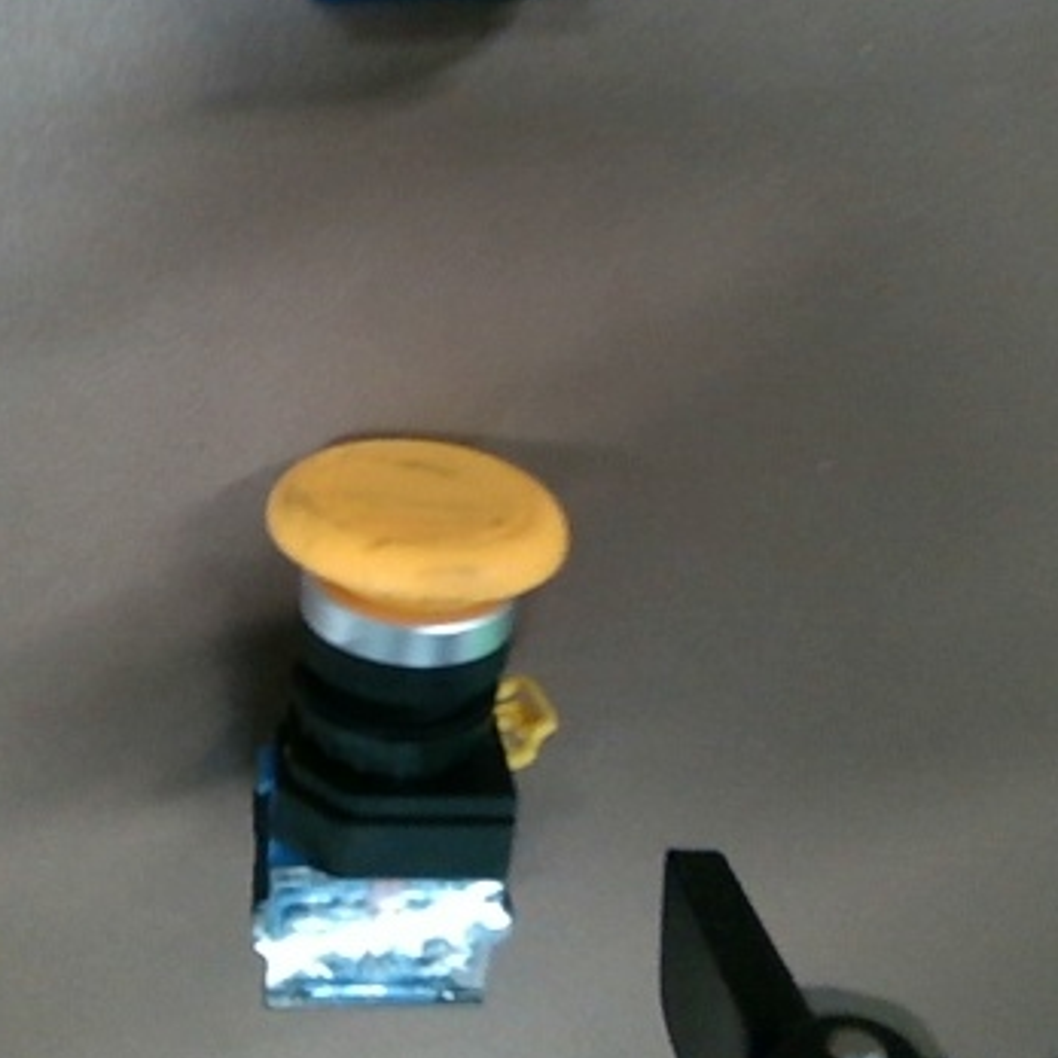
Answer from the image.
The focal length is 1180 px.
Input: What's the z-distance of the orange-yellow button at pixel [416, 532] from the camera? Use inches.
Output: Roughly 5.6 inches.
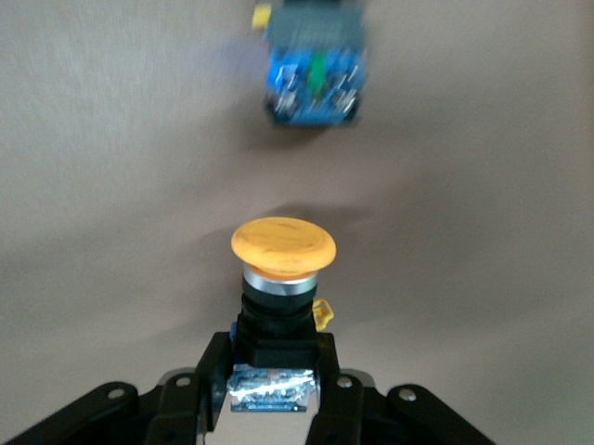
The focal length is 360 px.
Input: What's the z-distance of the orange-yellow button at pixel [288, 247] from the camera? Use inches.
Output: Roughly 5.2 inches.
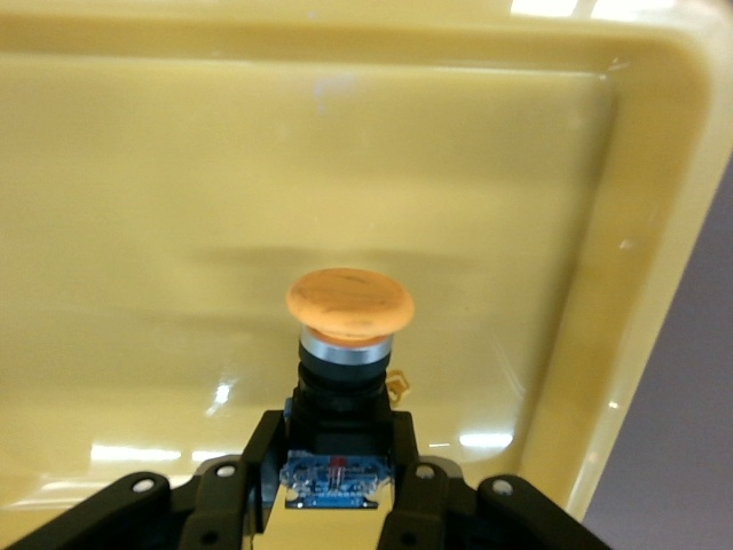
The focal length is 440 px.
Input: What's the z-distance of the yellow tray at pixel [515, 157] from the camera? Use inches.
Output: Roughly 6.4 inches.
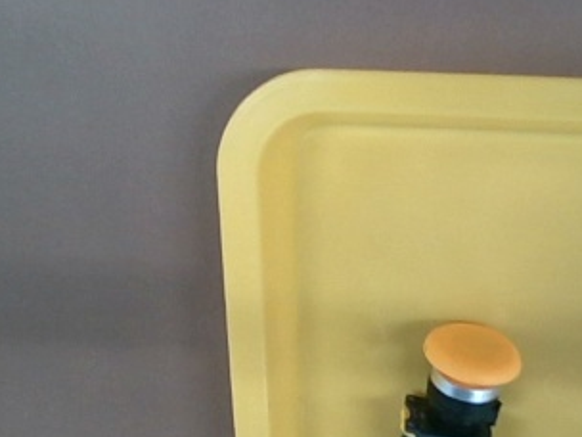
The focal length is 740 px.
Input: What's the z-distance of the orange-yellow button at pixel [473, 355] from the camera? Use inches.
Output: Roughly 11.4 inches.
